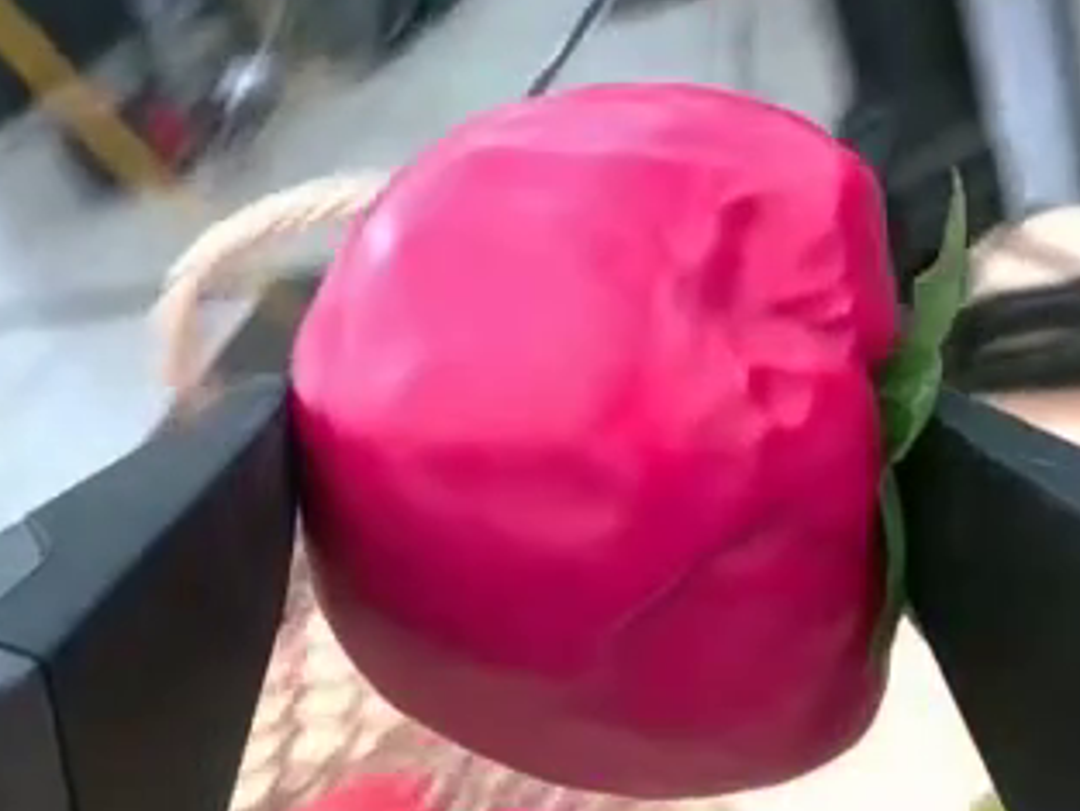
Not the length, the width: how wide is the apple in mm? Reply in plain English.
The span of the apple from edge to edge is 51 mm.
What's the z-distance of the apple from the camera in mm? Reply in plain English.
The image puts the apple at a depth of 88 mm.
